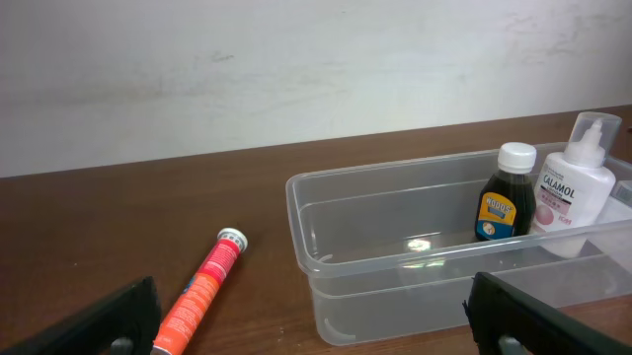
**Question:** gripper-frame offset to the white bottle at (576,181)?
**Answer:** Right 9.6 inches, then down 2.4 inches, then forward 7.7 inches

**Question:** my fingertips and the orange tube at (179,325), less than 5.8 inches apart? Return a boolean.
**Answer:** False

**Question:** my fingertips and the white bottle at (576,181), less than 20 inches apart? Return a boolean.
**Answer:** True

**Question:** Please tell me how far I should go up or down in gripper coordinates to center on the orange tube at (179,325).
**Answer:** Down 5.9 inches

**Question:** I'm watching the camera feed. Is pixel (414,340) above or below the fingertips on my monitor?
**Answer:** Below

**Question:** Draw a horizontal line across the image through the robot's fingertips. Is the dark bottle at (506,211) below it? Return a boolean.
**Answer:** False

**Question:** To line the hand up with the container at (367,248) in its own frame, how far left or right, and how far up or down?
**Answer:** Right 2.3 inches, then down 6.2 inches

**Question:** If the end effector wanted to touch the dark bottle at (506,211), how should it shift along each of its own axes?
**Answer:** Right 7.4 inches, then down 3.8 inches, then forward 7.9 inches

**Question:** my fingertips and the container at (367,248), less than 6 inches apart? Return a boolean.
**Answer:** False

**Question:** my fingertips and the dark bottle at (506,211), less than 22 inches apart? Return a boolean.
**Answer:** True

